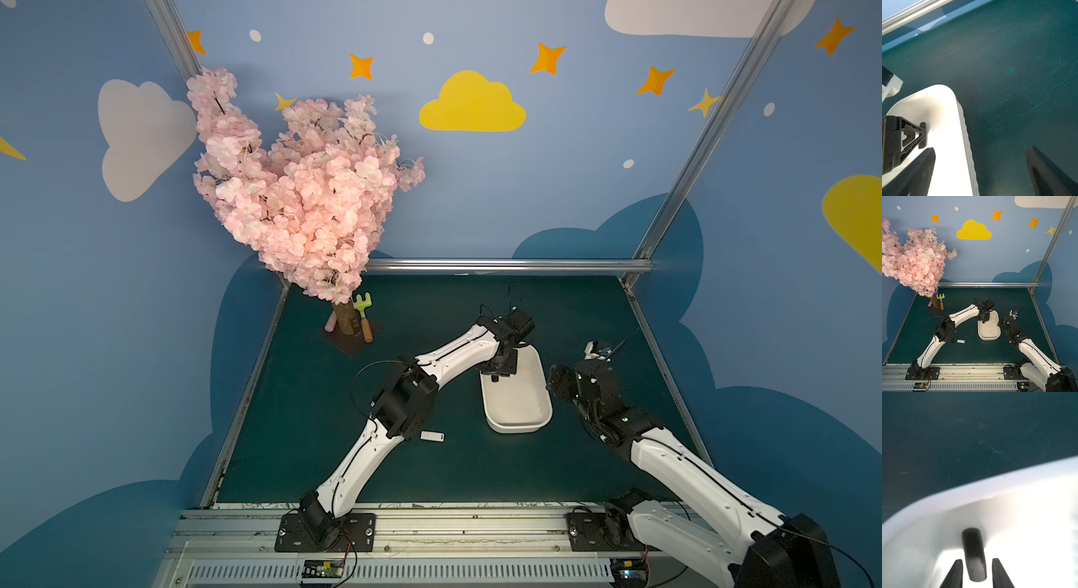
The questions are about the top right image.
how far forward along the gripper's axis is the storage box at (943, 101) relative to the finger tips
(Unit: centimetres) Leave out the unit. 16.1
How much lateral travel brings the tool tip in line with the storage box at (943, 101), in centimetres? Leave out the unit. Use signs: + is right. -8.2
